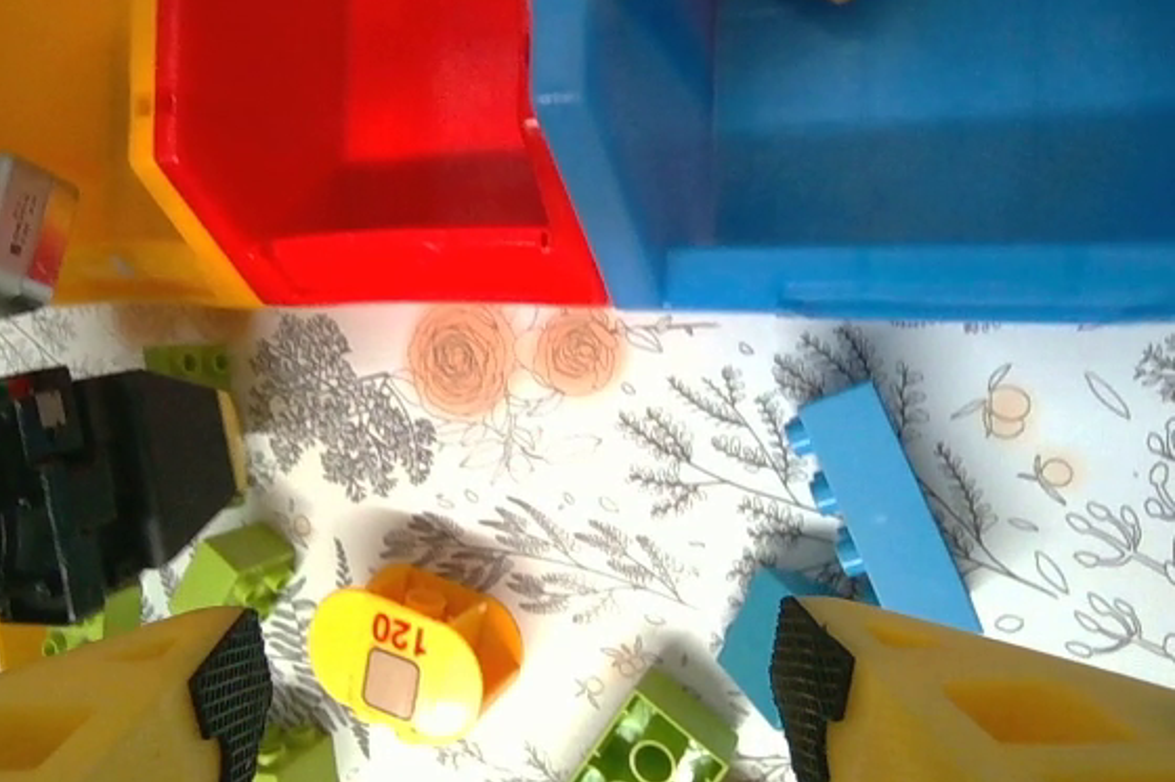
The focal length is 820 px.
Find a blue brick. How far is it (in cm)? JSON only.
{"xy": [865, 485], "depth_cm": 19.8}
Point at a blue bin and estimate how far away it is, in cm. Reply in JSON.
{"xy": [945, 145], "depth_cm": 22.0}
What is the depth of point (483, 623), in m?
0.259
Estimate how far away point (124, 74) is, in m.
0.342
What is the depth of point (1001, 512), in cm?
21.3
